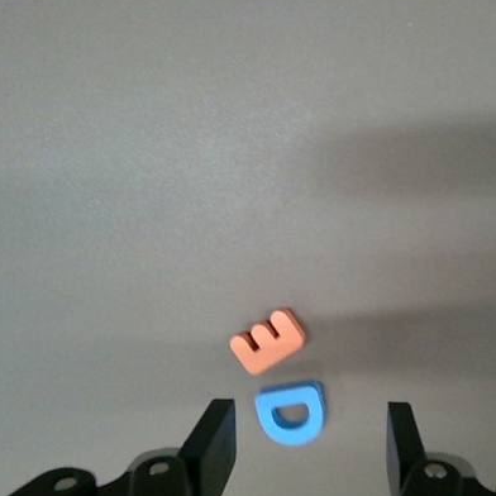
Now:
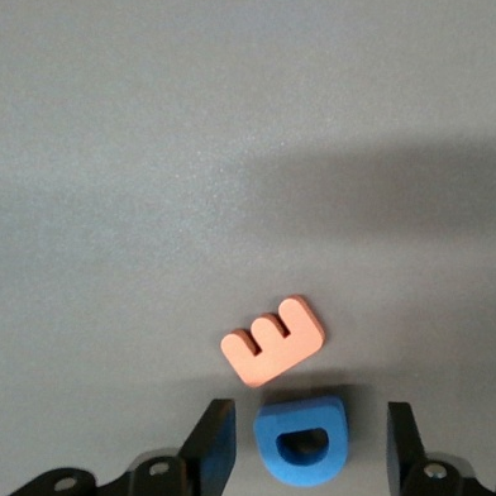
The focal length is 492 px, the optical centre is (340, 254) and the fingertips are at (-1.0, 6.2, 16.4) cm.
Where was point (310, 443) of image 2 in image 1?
[296, 413]
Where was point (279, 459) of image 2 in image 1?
[270, 425]
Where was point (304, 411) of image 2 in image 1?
[291, 390]
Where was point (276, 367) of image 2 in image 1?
[271, 359]
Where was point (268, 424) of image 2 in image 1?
[264, 400]
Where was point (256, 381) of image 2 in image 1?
[255, 369]
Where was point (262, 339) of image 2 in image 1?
[259, 340]
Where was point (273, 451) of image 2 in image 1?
[267, 419]
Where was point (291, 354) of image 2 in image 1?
[282, 350]
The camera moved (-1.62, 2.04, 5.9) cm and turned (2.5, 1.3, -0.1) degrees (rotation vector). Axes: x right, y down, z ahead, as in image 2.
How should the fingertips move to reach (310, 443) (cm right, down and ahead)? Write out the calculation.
Same point in image 1: (296, 413)
Lens distortion: small
Without the rotation = (296, 413) rotated by (-2.5, -1.3, 0.1) degrees = (284, 437)
Disparity in x = 284 - 310 = -26 px
Pixels from centre = 284 - 340 = -56 px
Depth = (focal length * move right - pixels from centre * move ahead) / disparity = (492 * (-1.62) - (-56) * 5.9) / (-26) = (-797.04 - (-330.4)) / (-26) = -466.64 / (-26) = 17.9 cm
Right of the camera = (x - centre x) * depth / focal length = (310 - 340) * 17.9 / 492 = -1.1 cm
Down from the camera = (y - centre y) * depth / focal length = (443 - 254) * 17.9 / 492 = 6.9 cm
Offset = (right, down, depth) - fingertips = (-1.1, 6.9, 17.9) - (-1.0, 6.2, 16.4) = (-0.1, 0.7, 1.5) cm
Would closing now pinch that exact spot? no
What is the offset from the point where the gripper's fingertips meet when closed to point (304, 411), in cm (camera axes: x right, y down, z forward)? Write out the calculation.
Same point in image 1: (291, 390)
Lens distortion: small
Without the rotation = (291, 390) rotated by (-2.5, -1.3, 0.1) degrees = (279, 414)
Disparity in x = 279 - 304 = -25 px
Pixels from centre = 279 - 340 = -61 px
Depth = (focal length * move right - pixels from centre * move ahead) / disparity = (492 * (-1.62) - (-61) * 5.9) / (-25) = (-797.04 - (-359.9)) / (-25) = -437.14 / (-25) = 17.5 cm
Right of the camera = (x - centre x) * depth / focal length = (304 - 340) * 17.5 / 492 = -1.3 cm
Down from the camera = (y - centre y) * depth / focal length = (411 - 254) * 17.5 / 492 = 5.6 cm
Offset = (right, down, depth) - fingertips = (-1.3, 5.6, 17.5) - (-1.0, 6.2, 16.4) = (-0.3, -0.6, 1.1) cm
Would closing now pinch that exact spot? maybe
